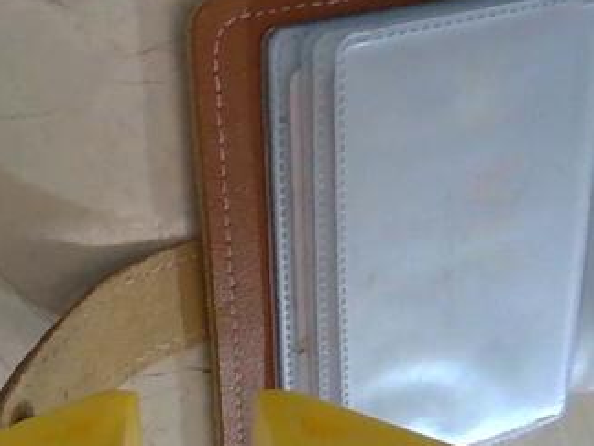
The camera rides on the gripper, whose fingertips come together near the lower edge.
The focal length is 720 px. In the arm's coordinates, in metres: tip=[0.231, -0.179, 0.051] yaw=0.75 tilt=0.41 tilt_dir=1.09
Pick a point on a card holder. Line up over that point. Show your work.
Card holder: at (440, 245)
Spot straight below the gripper: (121, 307)
Error right in the image ≈ 0.060 m
Error up in the image ≈ 0.004 m
Image right, in the arm's axes = (cos(yaw), sin(yaw)) = (cos(0.75), sin(0.75)) = (0.732, 0.682)
Image up, in the arm's axes = (-sin(yaw), cos(yaw)) = (-0.682, 0.732)
Move = error right × image right + error up × image up = 0.060 × (0.732, 0.682) + 0.004 × (-0.682, 0.732) = (0.041, 0.044) m
Goal = tip + move = (0.231, -0.179) + (0.041, 0.044) = (0.272, -0.135) m
Length of the move = √(0.041² + 0.044²) = 0.060 m
Lined up before moving (within 0.02 m)? 0.060 ≥ 0.02, so no
